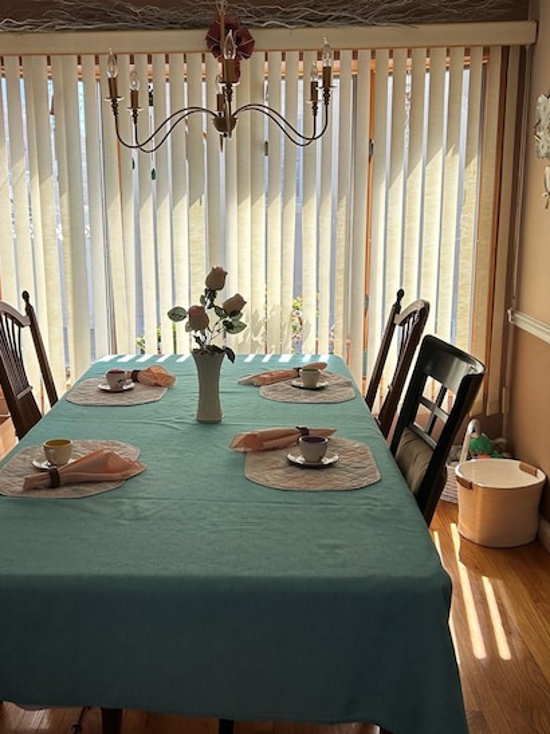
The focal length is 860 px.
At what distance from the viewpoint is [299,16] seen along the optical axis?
3.87m

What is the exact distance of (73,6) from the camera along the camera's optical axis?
3.87 m

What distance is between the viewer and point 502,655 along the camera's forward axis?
2.78 m

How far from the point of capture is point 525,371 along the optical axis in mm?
3949

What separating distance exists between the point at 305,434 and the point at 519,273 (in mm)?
2149

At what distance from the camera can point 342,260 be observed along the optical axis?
413cm

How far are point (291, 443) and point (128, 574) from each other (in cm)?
82

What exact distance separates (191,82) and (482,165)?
1395 mm

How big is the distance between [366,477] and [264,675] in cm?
61

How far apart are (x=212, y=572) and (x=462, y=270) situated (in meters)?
2.90

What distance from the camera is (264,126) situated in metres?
4.01

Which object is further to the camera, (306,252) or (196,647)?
(306,252)

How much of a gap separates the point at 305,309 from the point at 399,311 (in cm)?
109

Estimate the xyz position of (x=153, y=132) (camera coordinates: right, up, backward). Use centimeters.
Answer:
(-57, 110, -401)

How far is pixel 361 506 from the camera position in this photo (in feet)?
6.06

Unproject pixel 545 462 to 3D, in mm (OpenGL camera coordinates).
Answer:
(1130, -400, -3674)

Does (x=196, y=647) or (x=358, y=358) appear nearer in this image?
(x=196, y=647)

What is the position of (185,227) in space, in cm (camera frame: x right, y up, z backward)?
(-43, 67, -411)

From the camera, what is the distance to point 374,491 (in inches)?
76.2

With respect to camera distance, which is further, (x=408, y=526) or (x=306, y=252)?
(x=306, y=252)

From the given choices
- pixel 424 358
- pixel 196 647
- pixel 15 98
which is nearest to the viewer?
pixel 196 647

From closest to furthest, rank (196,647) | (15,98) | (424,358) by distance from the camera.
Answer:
1. (196,647)
2. (424,358)
3. (15,98)

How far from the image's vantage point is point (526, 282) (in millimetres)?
3952
